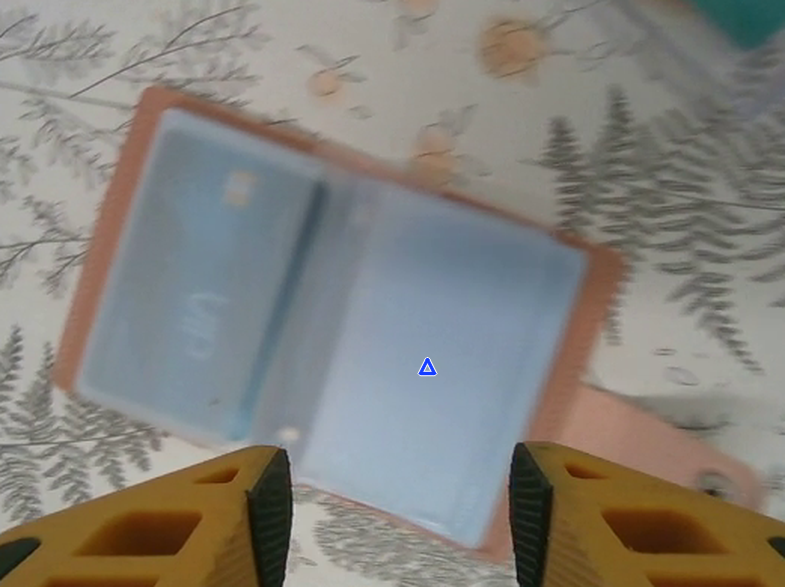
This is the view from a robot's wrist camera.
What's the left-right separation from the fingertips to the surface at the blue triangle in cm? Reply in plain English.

Maybe 0.8 cm right.

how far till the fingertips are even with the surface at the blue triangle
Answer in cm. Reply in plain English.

Still 8.1 cm.

